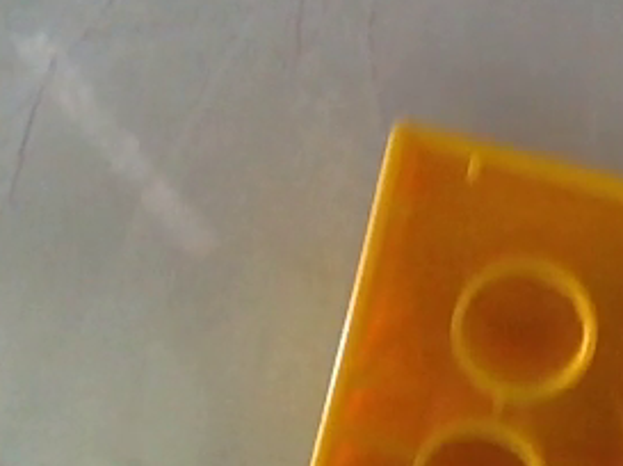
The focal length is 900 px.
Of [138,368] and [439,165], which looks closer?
[439,165]

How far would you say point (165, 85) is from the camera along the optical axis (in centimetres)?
10.5

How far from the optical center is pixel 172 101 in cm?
10.5

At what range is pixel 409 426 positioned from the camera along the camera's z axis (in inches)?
3.43

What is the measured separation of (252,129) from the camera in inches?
4.07

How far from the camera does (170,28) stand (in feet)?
0.339

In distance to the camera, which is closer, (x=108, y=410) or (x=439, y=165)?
(x=439, y=165)

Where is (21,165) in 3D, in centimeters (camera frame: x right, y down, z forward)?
(-3.4, -0.8, 11.1)

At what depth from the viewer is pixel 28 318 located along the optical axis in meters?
0.114

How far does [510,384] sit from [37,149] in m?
0.062

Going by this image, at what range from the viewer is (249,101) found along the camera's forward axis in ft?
0.337

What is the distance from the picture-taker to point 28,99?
109 millimetres

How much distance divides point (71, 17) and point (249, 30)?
2.1 cm

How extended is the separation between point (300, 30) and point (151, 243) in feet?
0.100

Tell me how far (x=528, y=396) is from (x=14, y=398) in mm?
67

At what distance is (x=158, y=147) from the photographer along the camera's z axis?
0.349ft

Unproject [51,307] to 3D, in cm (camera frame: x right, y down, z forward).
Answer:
(-3.1, 0.9, 11.3)

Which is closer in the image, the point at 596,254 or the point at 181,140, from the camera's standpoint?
the point at 596,254

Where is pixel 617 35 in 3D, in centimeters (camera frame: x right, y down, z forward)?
(3.3, -2.1, 9.2)

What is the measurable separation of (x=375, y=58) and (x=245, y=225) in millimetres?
24
